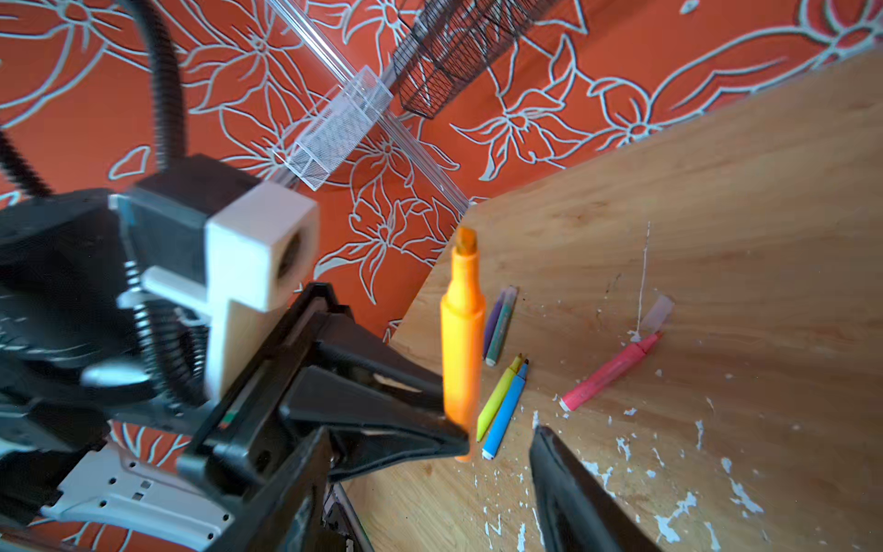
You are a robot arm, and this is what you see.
<question>If the image were wrongly displayed as its mirror image, which way would one look from the pink pen at <636, 351> to find the yellow pen at <498, 395>, right or left?</question>
<answer>right</answer>
<question>Suppose the pink pen at <636, 351> gets carried past the blue pen at <498, 430> to its far side. Would it go left or right across the image?</question>
<answer>left</answer>
